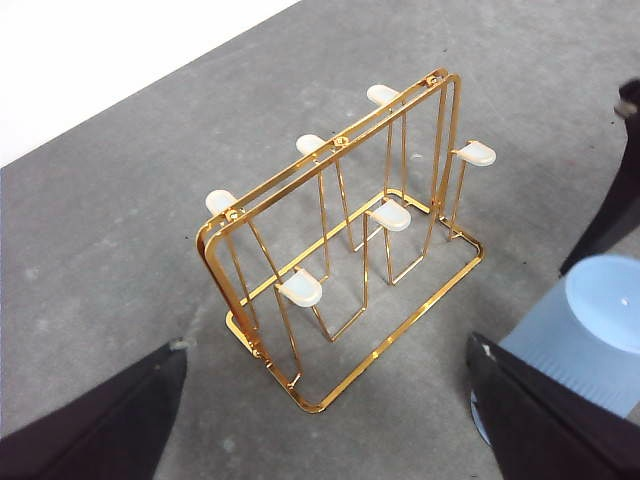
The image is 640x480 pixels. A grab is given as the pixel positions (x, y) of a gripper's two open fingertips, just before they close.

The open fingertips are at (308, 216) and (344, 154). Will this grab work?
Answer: No

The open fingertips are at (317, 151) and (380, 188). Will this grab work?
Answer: Yes

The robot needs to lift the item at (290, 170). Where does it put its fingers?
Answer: [[274, 189], [325, 221]]

